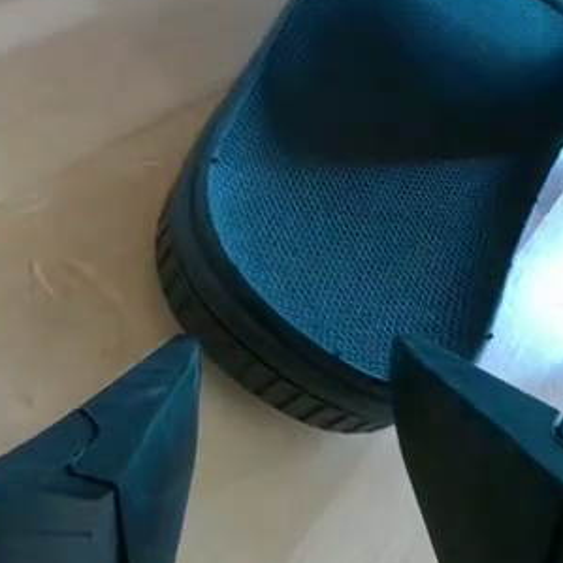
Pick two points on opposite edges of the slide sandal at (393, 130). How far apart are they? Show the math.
Physical span ~ 8.4 cm
Opposite edges: (265, 37), (524, 224)
Span in pixels = sqrt((524 - 265)**2 + (224 - 37)**2) = 319 px
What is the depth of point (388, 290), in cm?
13.4
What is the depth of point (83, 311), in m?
0.13
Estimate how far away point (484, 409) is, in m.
0.07
